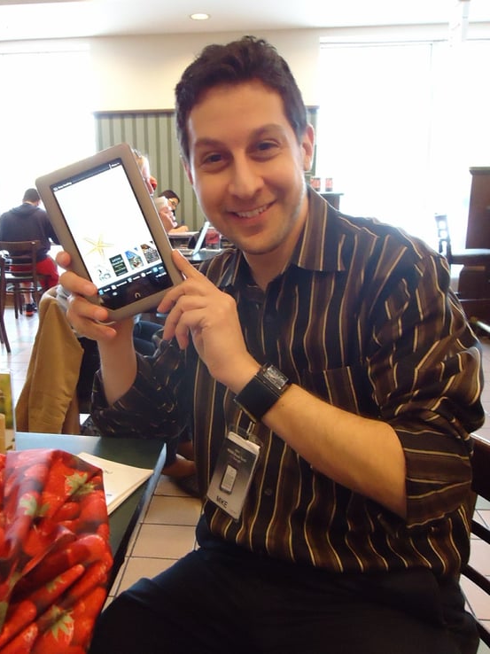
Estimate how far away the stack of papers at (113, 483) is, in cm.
86.9
